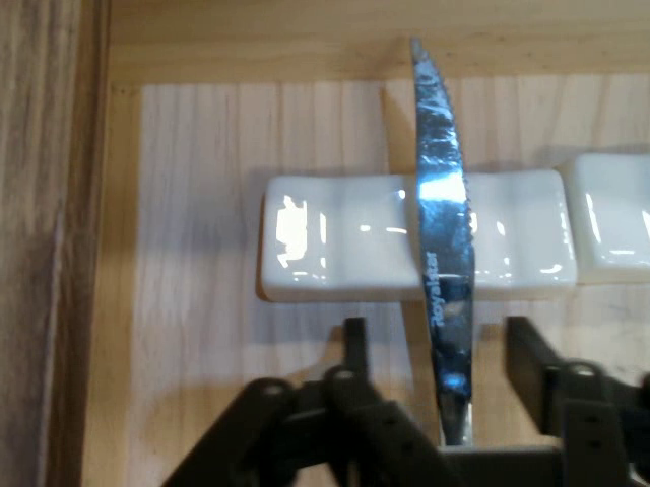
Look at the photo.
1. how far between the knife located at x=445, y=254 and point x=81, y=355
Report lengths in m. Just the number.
0.115
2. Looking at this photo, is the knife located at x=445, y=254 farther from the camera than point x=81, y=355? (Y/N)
Y
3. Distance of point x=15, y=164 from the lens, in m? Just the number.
0.124
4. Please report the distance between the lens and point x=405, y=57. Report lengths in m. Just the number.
0.223
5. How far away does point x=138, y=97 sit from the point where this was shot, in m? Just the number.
0.243
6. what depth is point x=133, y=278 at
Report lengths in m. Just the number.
0.230
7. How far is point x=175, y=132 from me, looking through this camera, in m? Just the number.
0.240
